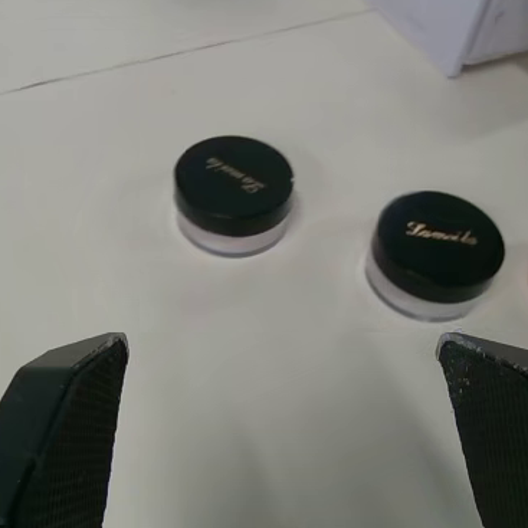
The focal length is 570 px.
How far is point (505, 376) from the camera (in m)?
0.080
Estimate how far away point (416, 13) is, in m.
0.338
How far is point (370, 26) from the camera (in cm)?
37.1
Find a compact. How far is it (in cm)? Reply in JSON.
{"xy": [435, 259], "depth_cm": 22.2}
